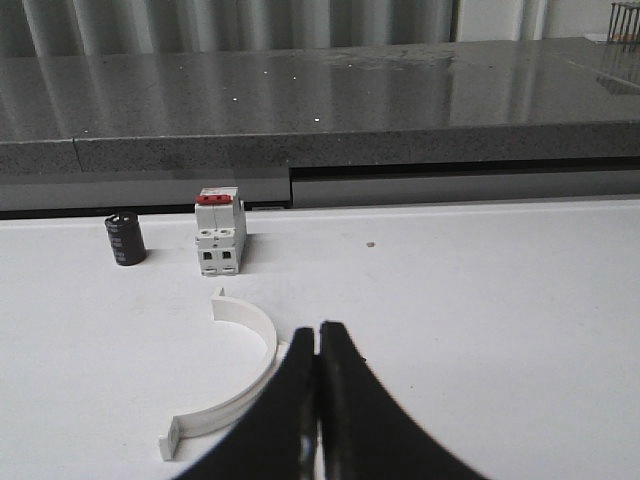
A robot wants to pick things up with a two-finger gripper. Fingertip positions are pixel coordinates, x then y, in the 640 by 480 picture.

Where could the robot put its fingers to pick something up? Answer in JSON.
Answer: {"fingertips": [[248, 367], [291, 367]]}

